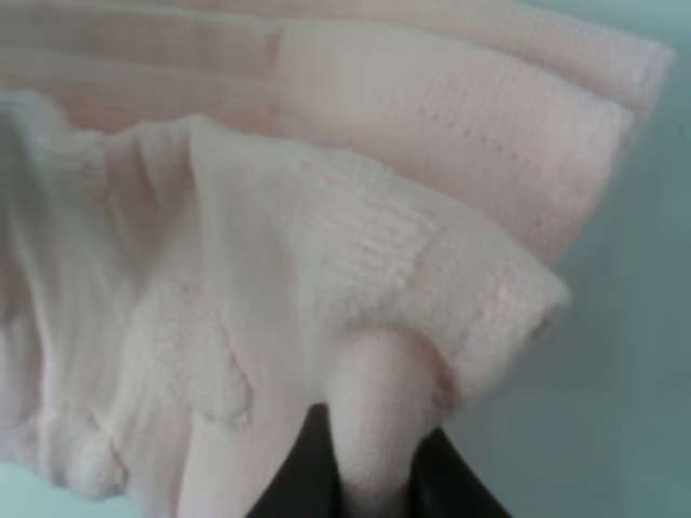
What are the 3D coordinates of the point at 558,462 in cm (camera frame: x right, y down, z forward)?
(5.5, 5.2, 17.2)

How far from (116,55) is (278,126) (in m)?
0.049

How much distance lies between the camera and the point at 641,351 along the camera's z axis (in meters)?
0.160

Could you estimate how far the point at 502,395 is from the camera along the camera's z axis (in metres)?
0.170

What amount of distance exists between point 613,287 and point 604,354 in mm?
17

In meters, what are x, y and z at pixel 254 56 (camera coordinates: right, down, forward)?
(-0.023, -0.051, 0.164)

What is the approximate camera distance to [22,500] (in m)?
0.224

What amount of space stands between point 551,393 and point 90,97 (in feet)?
0.463

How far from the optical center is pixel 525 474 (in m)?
0.175

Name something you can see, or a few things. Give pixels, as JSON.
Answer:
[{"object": "pink towel", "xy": [324, 249]}]

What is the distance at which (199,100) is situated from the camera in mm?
167

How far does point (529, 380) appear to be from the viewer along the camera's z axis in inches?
6.57

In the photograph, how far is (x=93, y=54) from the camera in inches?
6.87

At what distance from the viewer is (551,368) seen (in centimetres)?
16.5

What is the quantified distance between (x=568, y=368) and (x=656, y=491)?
40 millimetres
